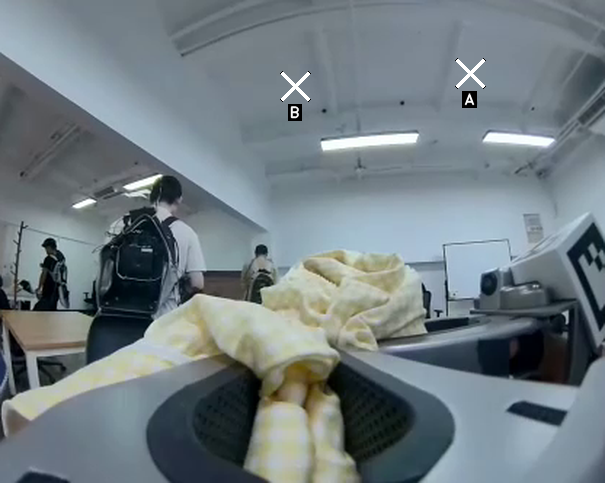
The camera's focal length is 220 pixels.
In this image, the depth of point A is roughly 1.78 m.
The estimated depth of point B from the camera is 2.20 m.
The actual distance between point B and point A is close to 2.04 m.
